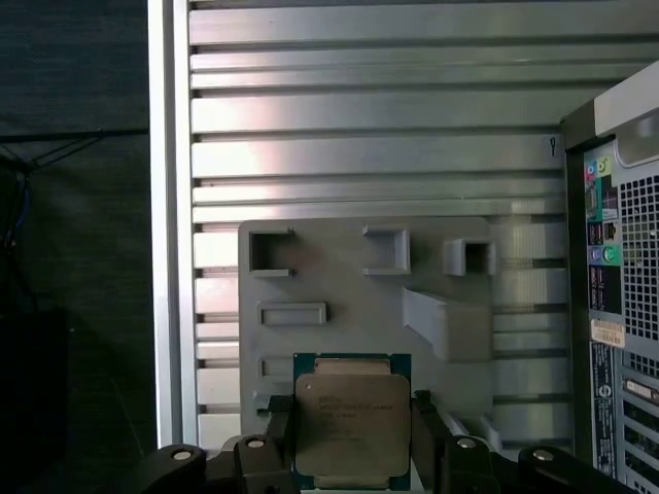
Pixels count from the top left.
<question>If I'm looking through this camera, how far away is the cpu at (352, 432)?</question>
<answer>15.1 centimeters.</answer>
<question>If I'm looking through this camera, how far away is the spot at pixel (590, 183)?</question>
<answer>33.2 centimeters.</answer>
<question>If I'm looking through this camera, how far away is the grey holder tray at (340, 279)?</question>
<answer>35.2 centimeters.</answer>
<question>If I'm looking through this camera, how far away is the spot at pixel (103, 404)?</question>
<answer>119.0 centimeters.</answer>
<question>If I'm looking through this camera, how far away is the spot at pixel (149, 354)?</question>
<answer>119.6 centimeters.</answer>
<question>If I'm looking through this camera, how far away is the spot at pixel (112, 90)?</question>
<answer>122.5 centimeters.</answer>
